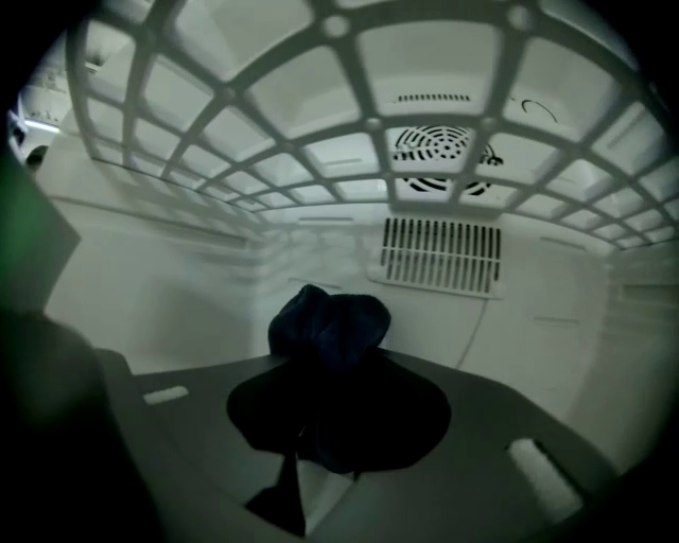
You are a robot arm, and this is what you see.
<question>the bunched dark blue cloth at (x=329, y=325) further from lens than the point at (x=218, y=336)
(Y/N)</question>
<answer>N</answer>
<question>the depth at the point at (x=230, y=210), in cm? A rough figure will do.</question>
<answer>Approx. 13 centimeters</answer>
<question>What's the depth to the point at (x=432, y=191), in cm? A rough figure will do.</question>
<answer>Approx. 10 centimeters</answer>
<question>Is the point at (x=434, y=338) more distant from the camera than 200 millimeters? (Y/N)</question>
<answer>N</answer>
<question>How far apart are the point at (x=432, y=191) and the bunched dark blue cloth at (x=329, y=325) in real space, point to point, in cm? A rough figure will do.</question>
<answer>Approx. 11 centimeters</answer>
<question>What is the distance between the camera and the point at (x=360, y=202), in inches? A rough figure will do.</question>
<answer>Approx. 4 inches</answer>
